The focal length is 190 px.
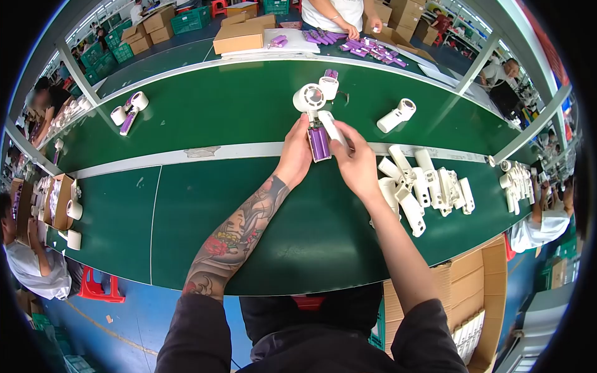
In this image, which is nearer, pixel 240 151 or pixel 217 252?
pixel 217 252

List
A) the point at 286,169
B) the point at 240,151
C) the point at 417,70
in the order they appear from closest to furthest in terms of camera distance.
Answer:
the point at 286,169 → the point at 240,151 → the point at 417,70

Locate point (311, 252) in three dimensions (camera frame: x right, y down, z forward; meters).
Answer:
(0.027, 0.128, 0.363)

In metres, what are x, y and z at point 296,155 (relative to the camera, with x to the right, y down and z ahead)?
(-0.003, -0.057, 0.353)

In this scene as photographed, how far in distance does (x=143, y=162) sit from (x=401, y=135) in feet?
4.033

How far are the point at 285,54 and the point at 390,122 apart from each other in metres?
0.466

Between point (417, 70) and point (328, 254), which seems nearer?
point (328, 254)

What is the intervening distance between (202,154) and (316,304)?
0.633 m

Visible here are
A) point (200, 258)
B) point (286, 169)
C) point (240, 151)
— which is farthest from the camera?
point (240, 151)

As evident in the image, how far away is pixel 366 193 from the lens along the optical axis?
0.314m

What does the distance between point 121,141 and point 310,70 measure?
0.841 m

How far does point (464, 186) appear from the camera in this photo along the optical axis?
42.9 cm

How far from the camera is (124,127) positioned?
420 mm

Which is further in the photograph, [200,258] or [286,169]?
[286,169]

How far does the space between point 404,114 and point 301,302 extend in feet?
2.474

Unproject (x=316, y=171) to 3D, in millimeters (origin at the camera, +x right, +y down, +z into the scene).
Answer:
(40, -32, 419)

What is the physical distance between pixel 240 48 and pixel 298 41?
0.826 ft

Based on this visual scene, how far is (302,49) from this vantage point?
635 mm

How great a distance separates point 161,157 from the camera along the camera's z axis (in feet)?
1.340

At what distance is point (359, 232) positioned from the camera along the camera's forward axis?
0.412m

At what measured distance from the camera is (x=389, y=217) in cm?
30.5

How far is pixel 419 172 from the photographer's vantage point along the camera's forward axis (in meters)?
0.433

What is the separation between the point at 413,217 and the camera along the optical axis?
38.5 cm
